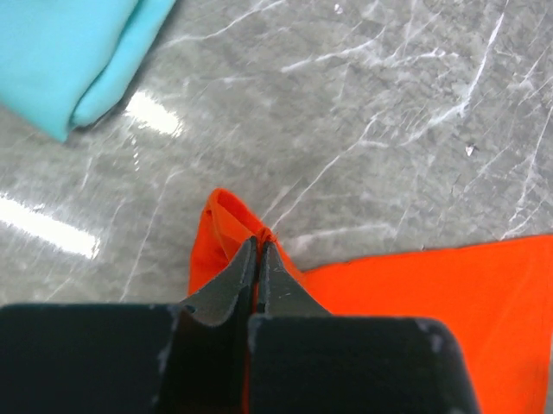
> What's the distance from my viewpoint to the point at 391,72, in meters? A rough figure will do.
About 0.28 meters from the camera.
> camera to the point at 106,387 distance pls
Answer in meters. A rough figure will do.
Looks like 0.03 meters.
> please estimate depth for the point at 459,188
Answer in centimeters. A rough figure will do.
Maybe 32 centimeters.
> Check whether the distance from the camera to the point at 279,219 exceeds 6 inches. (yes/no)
yes
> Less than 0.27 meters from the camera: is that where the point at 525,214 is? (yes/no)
no
